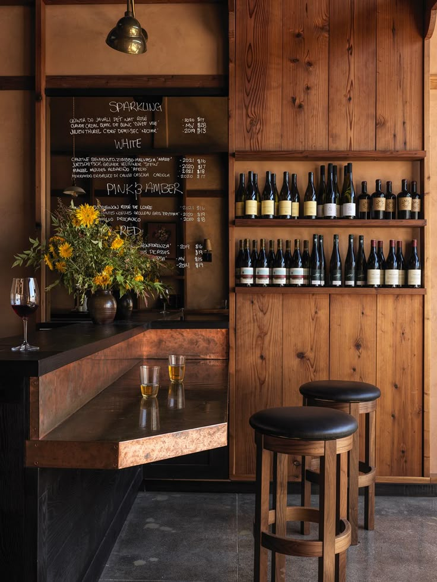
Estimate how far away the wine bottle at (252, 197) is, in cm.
342.6
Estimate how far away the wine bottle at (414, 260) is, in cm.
340.4
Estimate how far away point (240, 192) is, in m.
3.500
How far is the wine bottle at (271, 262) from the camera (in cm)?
354.1
